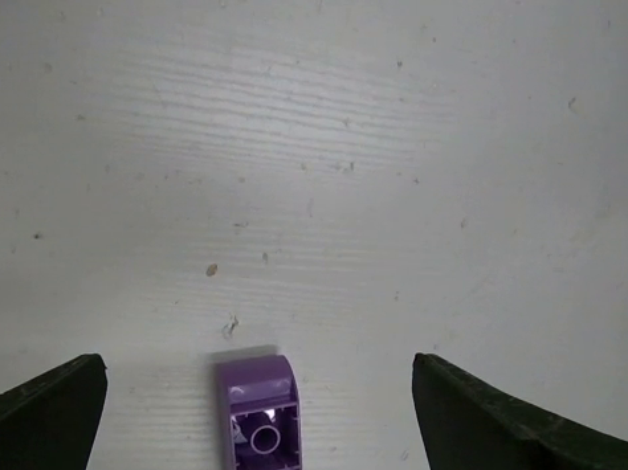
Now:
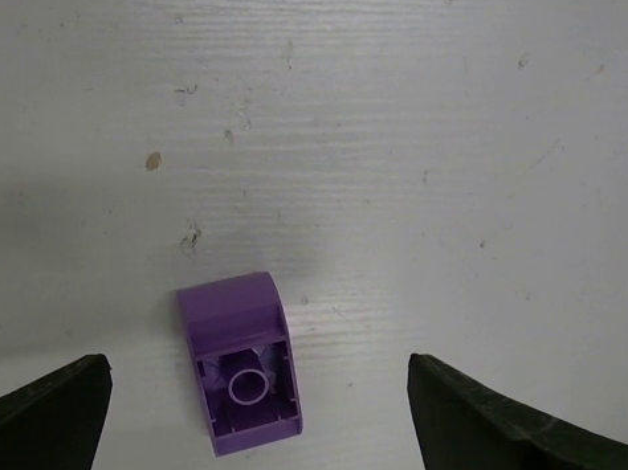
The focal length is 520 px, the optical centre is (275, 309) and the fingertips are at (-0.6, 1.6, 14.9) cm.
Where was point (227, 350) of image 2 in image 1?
[252, 409]
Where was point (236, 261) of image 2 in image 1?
[260, 345]
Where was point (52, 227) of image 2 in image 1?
[134, 310]
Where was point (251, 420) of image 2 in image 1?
[263, 467]
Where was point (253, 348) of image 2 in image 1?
[269, 411]
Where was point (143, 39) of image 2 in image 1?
[217, 190]
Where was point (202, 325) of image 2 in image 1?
[234, 389]
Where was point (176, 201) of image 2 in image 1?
[224, 299]
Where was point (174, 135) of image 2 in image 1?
[228, 253]
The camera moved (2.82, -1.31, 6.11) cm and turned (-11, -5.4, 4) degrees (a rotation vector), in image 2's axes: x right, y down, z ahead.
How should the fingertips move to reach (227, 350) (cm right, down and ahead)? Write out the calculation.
In image 1: (252, 409)
Lens distortion: small
Corrected for the turn = (252, 409) rotated by (11, 5.4, -4) degrees = (305, 308)
Parallax in x = 305 − 227 = 78 px
Pixels from centre = 305 − 275 = 30 px
Depth = (focal length × move right − pixels from centre × move ahead) / parallax = (520 × 2.82 − 30 × 6.11) / 78 = (1466.4 − 183.3) / 78 = 1283.1 / 78 = 16.4 cm
Right of the camera = (x − centre x) × depth / focal length = (227 − 275) × 16.4 / 520 = -1.5 cm
Down from the camera = (y − centre y) × depth / focal length = (350 − 309) × 16.4 / 520 = 1.3 cm
From the fingertips = (right, down, depth) − fingertips = (-1.5, 1.3, 16.4) − (-0.6, 1.6, 14.9) = (-0.9, -0.3, 1.5) cm
Between the fingers? maybe
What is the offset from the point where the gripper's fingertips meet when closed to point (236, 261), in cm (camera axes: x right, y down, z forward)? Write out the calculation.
In image 1: (260, 345)
Lens distortion: small
Corrected for the turn = (260, 345) rotated by (11, 5.4, -4) degrees = (308, 244)
Parallax in x = 308 − 236 = 72 px
Pixels from centre = 308 − 275 = 33 px
Depth = (focal length × move right − pixels from centre × move ahead) / parallax = (520 × 2.82 − 33 × 6.11) / 72 = (1466.4 − 201.63) / 72 = 1264.77 / 72 = 17.6 cm
Right of the camera = (x − centre x) × depth / focal length = (236 − 275) × 17.6 / 520 = -1.3 cm
Down from the camera = (y − centre y) × depth / focal length = (261 − 309) × 17.6 / 520 = -1.6 cm
From the fingertips = (right, down, depth) − fingertips = (-1.3, -1.6, 17.6) − (-0.6, 1.6, 14.9) = (-0.7, -3.2, 2.7) cm
Between the fingers? no
